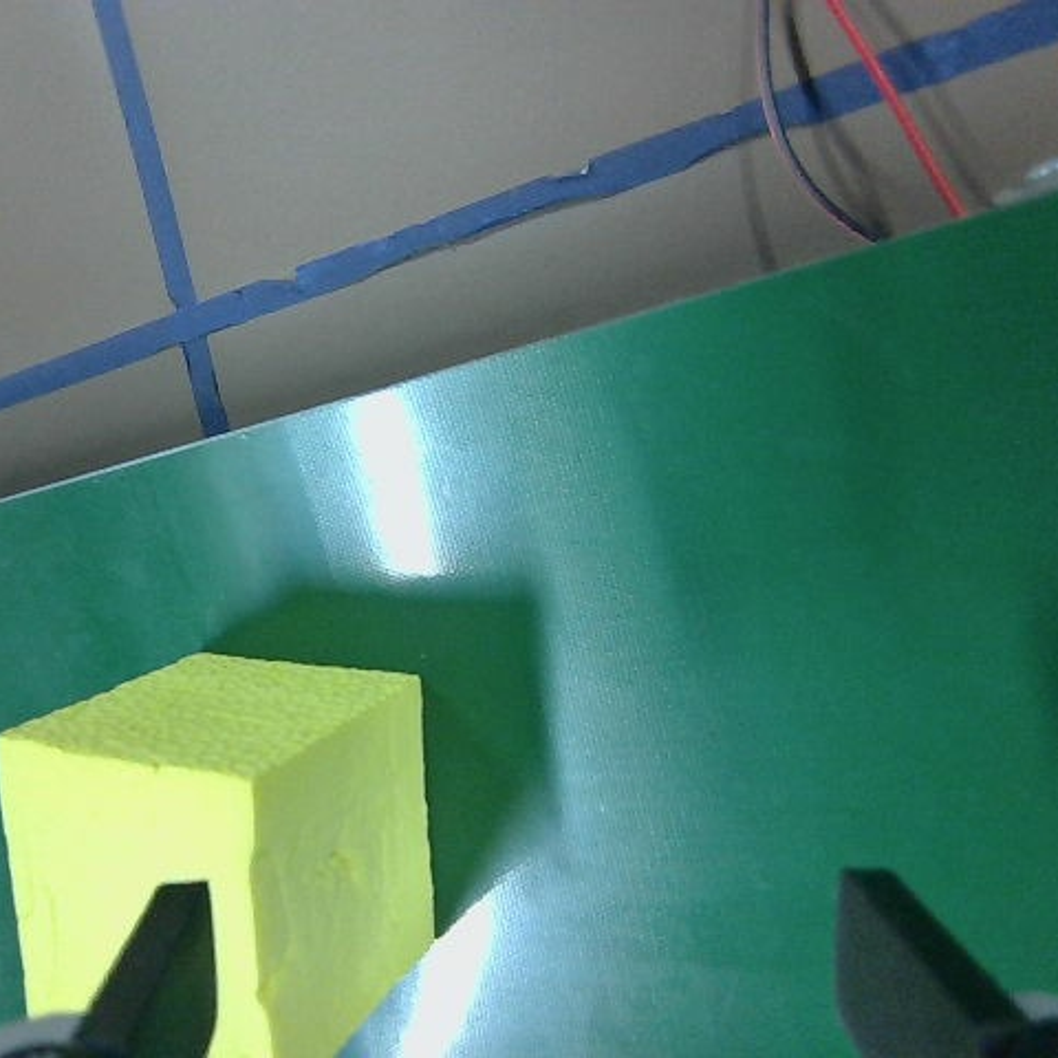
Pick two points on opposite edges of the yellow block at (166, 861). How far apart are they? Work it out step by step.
Actual span ≈ 8.6 cm
Edge pixels: (10, 871), (428, 846)
Span in pixels = √((428 − 10)² + (871 − 846)²) = 419 px
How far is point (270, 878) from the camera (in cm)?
18.1
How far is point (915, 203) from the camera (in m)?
0.228
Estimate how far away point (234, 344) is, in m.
0.314
